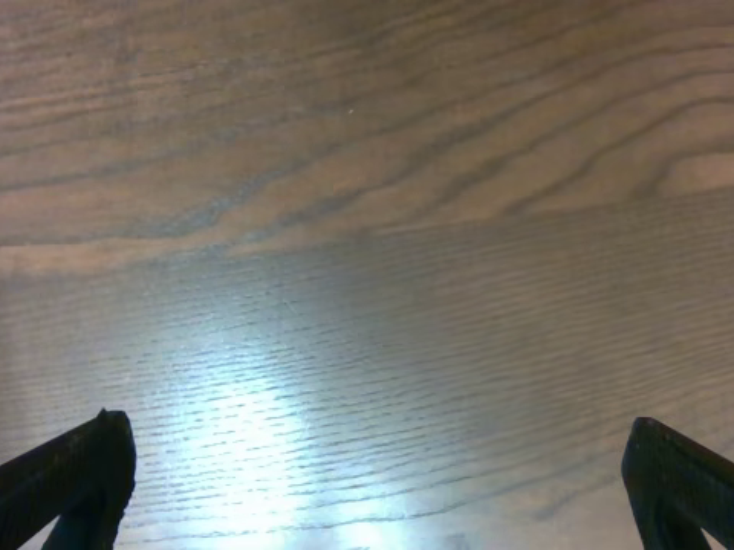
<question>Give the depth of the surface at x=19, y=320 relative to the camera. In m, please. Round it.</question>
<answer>0.26m</answer>
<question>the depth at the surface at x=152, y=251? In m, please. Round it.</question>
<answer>0.25m</answer>
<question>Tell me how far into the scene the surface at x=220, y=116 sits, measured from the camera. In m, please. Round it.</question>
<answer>0.24m</answer>
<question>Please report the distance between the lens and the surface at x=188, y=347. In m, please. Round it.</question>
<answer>0.26m</answer>
